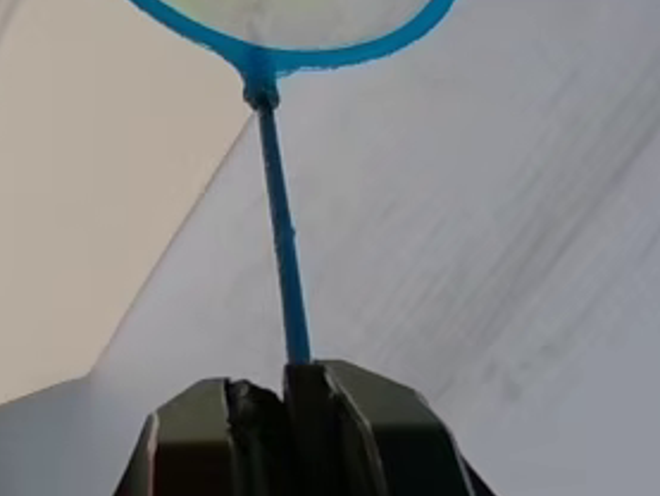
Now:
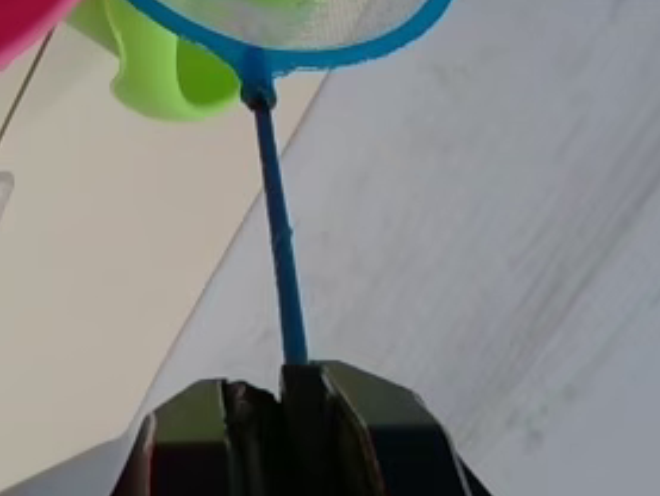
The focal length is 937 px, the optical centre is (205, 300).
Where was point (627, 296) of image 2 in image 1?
[613, 254]
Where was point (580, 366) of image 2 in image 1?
[561, 323]
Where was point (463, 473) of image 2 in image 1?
on the gripper
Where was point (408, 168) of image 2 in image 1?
[397, 111]
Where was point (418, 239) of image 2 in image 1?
[403, 186]
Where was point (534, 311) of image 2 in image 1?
[518, 265]
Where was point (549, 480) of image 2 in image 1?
[523, 439]
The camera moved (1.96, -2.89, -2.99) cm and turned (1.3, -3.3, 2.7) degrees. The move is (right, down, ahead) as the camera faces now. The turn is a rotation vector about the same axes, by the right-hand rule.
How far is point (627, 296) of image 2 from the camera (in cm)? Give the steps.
In image 1: (613, 254)
Lens distortion: small
Corrected for the turn = (613, 254) rotated by (-1.3, 3.3, -2.7) degrees = (676, 253)
Disparity in x = 676 - 627 = 49 px
Pixels from centre = 676 - 205 = 471 px
Depth = (focal length · move right - pixels from centre · move ahead) / disparity = (937 · 1.96 - 471 · (-2.99)) / 49 = (1836.52 - (-1408.29)) / 49 = 3244.81 / 49 = 66.2 cm
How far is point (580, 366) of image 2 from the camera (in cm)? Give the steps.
In image 1: (561, 323)
Lens distortion: small
Corrected for the turn = (561, 323) rotated by (-1.3, 3.3, -2.7) degrees = (626, 327)
Disparity in x = 626 - 580 = 46 px
Pixels from centre = 626 - 205 = 421 px
Depth = (focal length · move right - pixels from centre · move ahead) / disparity = (937 · 1.96 - 421 · (-2.99)) / 46 = (1836.52 - (-1258.79)) / 46 = 3095.31 / 46 = 67.3 cm
